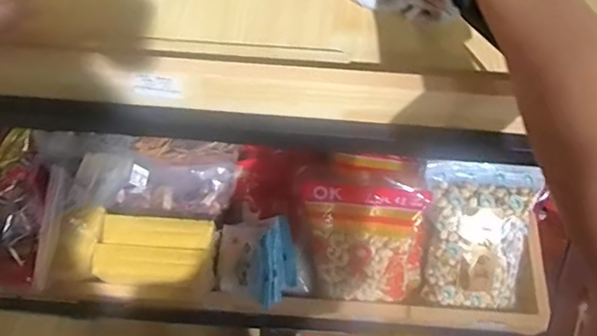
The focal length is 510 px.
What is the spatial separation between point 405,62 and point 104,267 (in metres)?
0.455

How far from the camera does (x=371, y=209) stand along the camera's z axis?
2.051 ft

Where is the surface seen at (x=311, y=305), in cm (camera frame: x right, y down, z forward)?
(1.7, 18.5, 69.1)

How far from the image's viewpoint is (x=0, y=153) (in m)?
0.656

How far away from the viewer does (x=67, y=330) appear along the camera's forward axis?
1108mm

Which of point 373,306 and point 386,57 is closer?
point 386,57

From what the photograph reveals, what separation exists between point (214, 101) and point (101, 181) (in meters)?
0.306

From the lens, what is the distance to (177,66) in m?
0.394

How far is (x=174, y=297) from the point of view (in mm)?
690

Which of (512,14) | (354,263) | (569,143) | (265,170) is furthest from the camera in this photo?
(265,170)

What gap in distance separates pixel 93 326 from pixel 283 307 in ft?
1.849

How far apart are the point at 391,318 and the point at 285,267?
0.159 meters

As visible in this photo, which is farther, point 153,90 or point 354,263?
point 354,263

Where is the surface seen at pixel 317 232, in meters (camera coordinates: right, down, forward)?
(0.024, 0.080, 0.637)

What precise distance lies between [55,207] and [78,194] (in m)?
0.037

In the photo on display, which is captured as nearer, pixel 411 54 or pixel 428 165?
pixel 411 54

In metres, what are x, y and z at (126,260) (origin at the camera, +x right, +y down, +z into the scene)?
(-0.220, 0.119, 0.656)

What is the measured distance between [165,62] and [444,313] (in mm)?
493

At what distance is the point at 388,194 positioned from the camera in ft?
2.024

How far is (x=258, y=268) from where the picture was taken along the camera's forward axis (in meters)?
0.644

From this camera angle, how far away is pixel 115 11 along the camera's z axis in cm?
49.1

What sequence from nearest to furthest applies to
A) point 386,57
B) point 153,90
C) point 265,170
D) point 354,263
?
point 153,90, point 386,57, point 354,263, point 265,170

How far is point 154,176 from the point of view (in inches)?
28.72
